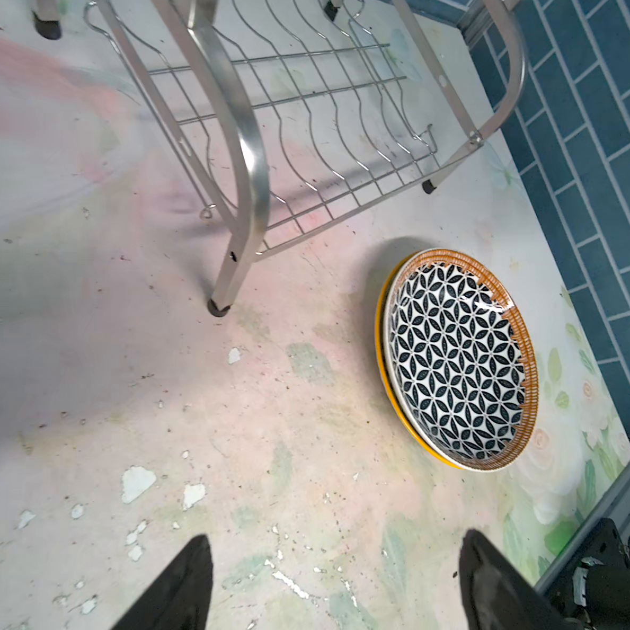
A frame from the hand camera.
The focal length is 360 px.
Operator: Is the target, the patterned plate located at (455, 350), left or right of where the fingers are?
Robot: Right for the patterned plate located at (455, 350).
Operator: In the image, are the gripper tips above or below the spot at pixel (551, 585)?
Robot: The gripper tips appear above the spot at pixel (551, 585) in the image.
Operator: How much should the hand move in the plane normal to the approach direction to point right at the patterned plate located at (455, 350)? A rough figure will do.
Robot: It's 13 centimeters right and 10 centimeters down.
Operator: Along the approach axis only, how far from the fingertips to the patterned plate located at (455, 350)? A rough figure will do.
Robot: Estimated 27 centimeters.
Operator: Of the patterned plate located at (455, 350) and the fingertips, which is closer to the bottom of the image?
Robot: The fingertips are nearer the bottom of the image than the patterned plate located at (455, 350).
